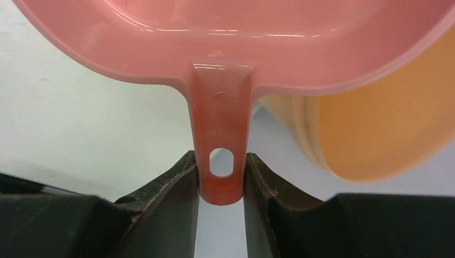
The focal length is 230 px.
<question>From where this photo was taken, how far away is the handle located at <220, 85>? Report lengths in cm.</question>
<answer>9.9 centimetres</answer>
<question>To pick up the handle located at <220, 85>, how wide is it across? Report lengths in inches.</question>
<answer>1.0 inches</answer>
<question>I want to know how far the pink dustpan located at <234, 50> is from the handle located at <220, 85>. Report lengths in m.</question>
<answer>0.018 metres</answer>
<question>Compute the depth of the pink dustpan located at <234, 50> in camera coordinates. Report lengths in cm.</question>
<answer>10.3 centimetres</answer>
